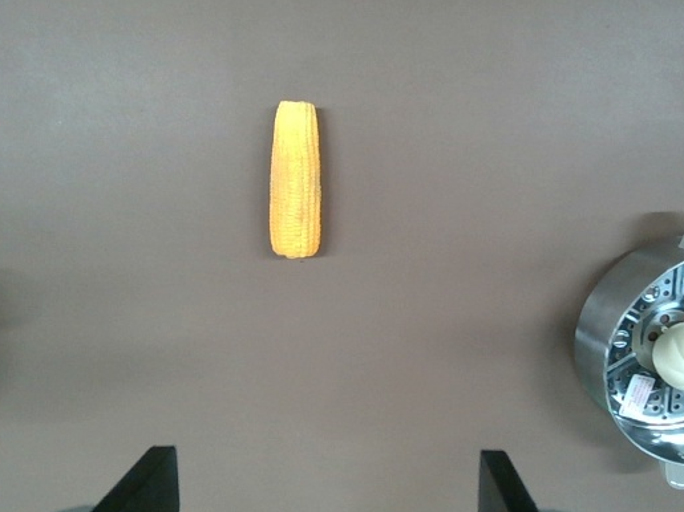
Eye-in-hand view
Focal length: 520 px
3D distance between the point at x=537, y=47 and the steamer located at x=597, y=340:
311 mm
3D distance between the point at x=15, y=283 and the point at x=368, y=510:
494 mm
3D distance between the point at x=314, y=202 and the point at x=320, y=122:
87 mm
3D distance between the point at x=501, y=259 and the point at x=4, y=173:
540 mm
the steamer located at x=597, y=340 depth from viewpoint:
529 mm
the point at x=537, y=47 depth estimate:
519 mm
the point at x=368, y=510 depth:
635 mm
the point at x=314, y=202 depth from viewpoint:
522 mm
